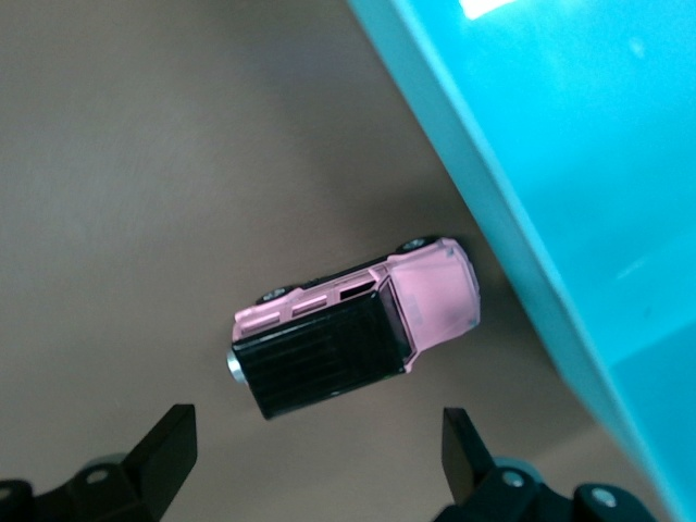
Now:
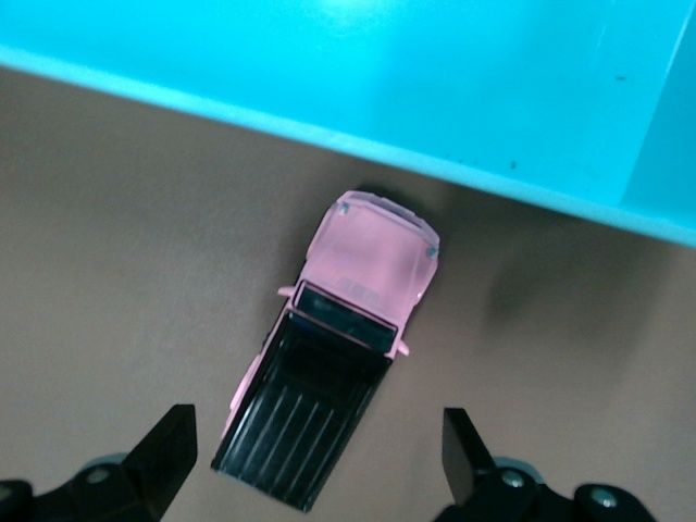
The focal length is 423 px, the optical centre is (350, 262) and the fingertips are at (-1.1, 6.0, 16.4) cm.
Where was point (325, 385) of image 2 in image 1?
[354, 355]
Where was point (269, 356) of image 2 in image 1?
[335, 307]
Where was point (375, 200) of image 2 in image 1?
[467, 263]
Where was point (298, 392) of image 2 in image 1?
[334, 345]
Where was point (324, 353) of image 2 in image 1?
[370, 334]
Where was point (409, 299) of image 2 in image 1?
[436, 340]
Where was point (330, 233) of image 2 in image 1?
[427, 261]
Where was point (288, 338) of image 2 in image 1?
[360, 308]
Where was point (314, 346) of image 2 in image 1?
[372, 326]
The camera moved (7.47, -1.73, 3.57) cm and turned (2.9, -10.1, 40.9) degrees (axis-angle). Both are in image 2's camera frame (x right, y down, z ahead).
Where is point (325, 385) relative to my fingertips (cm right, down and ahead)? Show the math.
Same point in image 1: (354, 355)
Lens distortion: small
With the camera's turn undone = (354, 355) rotated by (-2.9, 10.1, -40.9) degrees = (494, 326)
Shift in x = 494 − 325 = 169 px
Pixels from centre = 494 − 350 = 144 px
Depth = (focal length × move right − pixels from centre × move ahead) ÷ shift = (423 × 7.47 − 144 × 3.57) ÷ 169 = (3159.81 − 514.08) ÷ 169 = 2645.73 ÷ 169 = 15.7 cm
Right of the camera = (x − centre x) × depth ÷ focal length = (325 − 350) × 15.7 ÷ 423 = -0.9 cm
Down from the camera = (y − centre y) × depth ÷ focal length = (385 − 262) × 15.7 ÷ 423 = 4.6 cm
Offset = (right, down, depth) − fingertips = (-0.9, 4.6, 15.7) − (-1.1, 6.0, 16.4) = (0.2, -1.4, -0.7) cm
If I closed now, would that point be between the fingertips? maybe
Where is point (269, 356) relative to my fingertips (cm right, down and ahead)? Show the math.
Same point in image 1: (335, 307)
Lens distortion: small
With the camera's turn undone = (335, 307) rotated by (-2.9, 10.1, -40.9) degrees = (445, 301)
Shift in x = 445 − 269 = 176 px
Pixels from centre = 445 − 350 = 95 px
Depth = (focal length × move right − pixels from centre × move ahead) ÷ shift = (423 × 7.47 − 95 × 3.57) ÷ 176 = (3159.81 − 339.15) ÷ 176 = 2820.66 ÷ 176 = 16.0 cm
Right of the camera = (x − centre x) × depth ÷ focal length = (269 − 350) × 16.0 ÷ 423 = -3.1 cm
Down from the camera = (y − centre y) × depth ÷ focal length = (356 − 262) × 16.0 ÷ 423 = 3.6 cm
Offset = (right, down, depth) − fingertips = (-3.1, 3.6, 16.0) − (-1.1, 6.0, 16.4) = (-2.0, -2.4, -0.4) cm
If I closed now, would that point be between the fingertips? no
